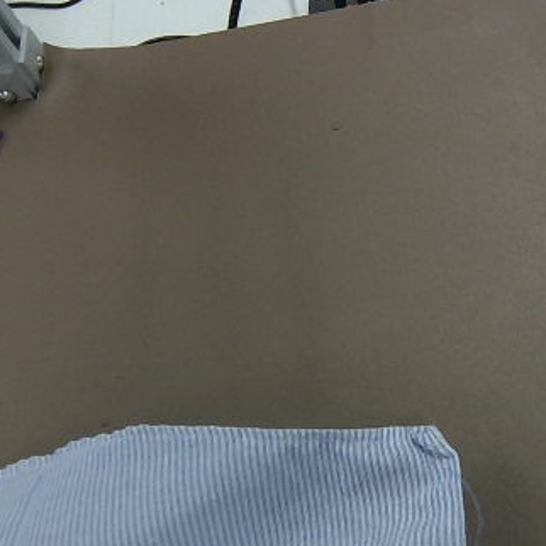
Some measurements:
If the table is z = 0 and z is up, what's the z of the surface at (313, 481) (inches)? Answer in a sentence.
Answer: Its height is 0.0in.
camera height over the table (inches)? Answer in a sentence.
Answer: The camera is at 12.1in.
